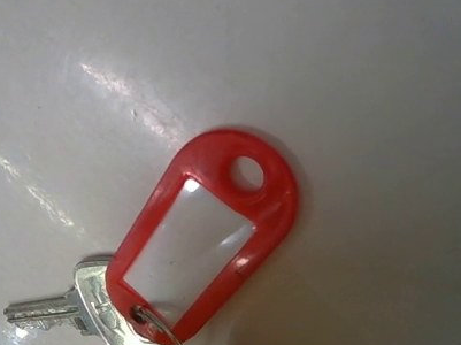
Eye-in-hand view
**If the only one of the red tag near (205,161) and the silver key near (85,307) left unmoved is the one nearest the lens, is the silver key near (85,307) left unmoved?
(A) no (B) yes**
A

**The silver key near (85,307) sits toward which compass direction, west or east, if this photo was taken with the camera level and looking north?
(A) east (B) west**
B

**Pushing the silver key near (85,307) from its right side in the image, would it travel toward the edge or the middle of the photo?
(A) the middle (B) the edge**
B

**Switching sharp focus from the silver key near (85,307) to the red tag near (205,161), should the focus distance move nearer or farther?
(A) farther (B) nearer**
B

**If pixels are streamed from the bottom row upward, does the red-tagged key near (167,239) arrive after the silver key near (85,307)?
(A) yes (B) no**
A

